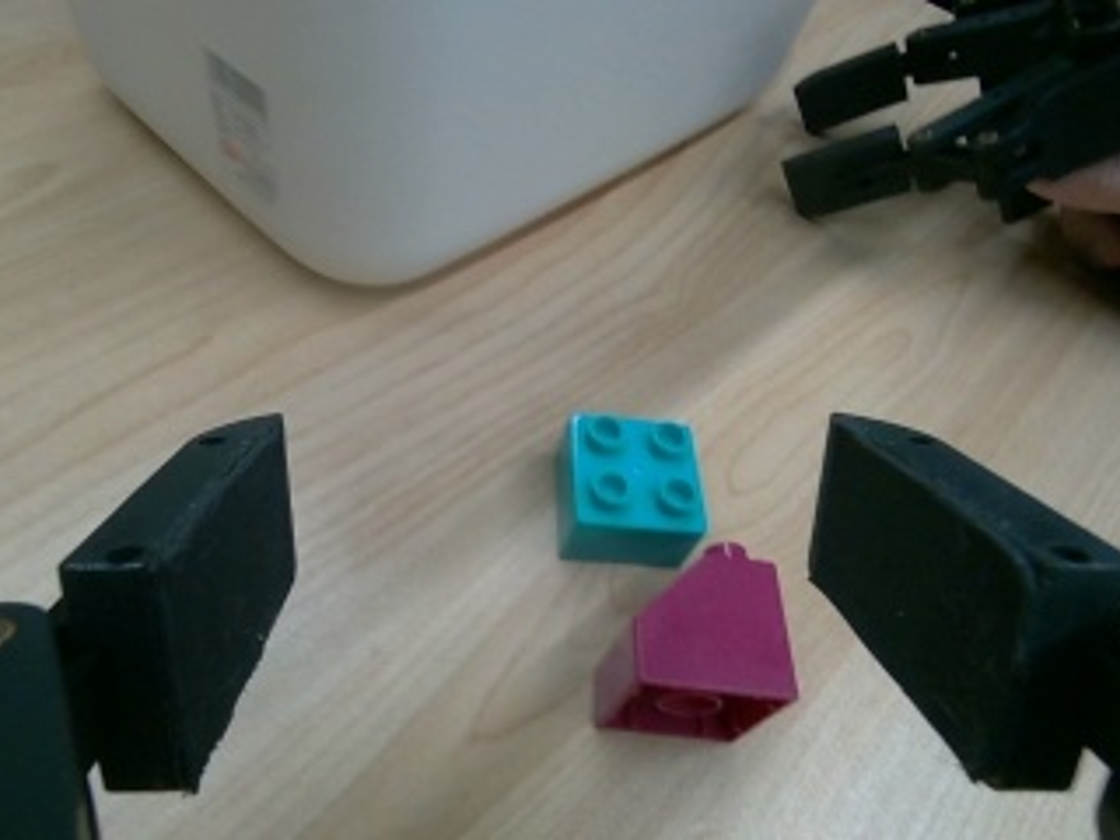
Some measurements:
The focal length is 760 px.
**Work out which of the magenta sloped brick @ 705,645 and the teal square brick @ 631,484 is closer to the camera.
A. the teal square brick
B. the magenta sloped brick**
B. the magenta sloped brick

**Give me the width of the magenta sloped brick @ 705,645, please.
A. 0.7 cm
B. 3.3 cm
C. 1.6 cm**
B. 3.3 cm

